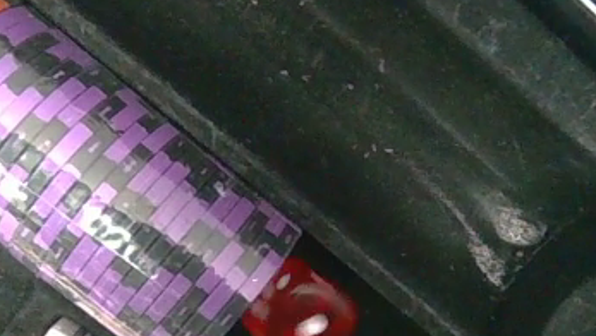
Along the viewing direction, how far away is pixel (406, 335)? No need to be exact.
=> About 16 centimetres
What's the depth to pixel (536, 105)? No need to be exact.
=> About 13 centimetres
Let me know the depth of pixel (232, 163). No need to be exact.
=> About 14 centimetres
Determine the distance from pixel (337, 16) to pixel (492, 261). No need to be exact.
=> About 6 centimetres
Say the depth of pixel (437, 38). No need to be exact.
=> About 14 centimetres
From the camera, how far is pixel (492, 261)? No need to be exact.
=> About 16 centimetres
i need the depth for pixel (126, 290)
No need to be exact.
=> About 13 centimetres
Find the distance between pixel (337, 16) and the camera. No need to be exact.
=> About 15 centimetres
